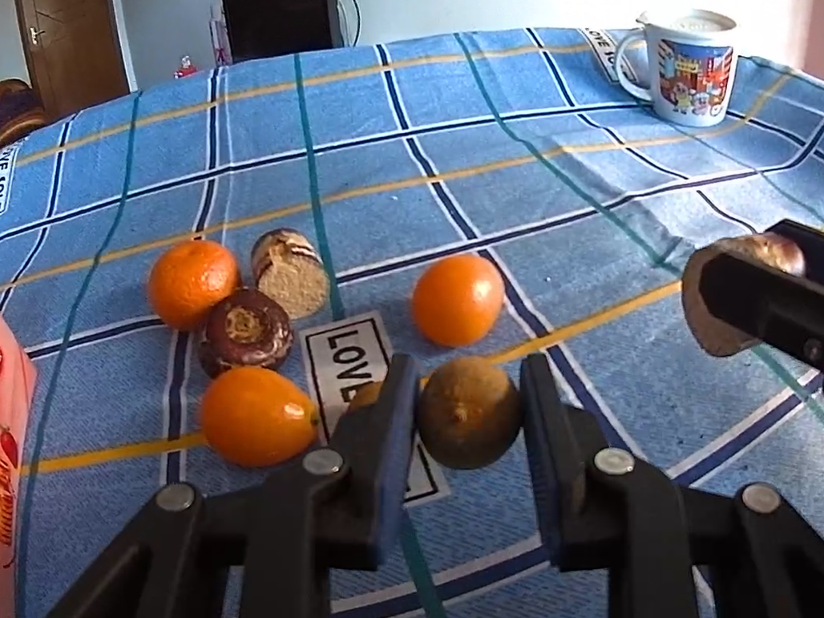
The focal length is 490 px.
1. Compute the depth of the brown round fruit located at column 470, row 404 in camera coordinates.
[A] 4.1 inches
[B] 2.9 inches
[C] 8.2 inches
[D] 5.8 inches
[A] 4.1 inches
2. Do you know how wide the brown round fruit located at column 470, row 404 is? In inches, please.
0.9 inches
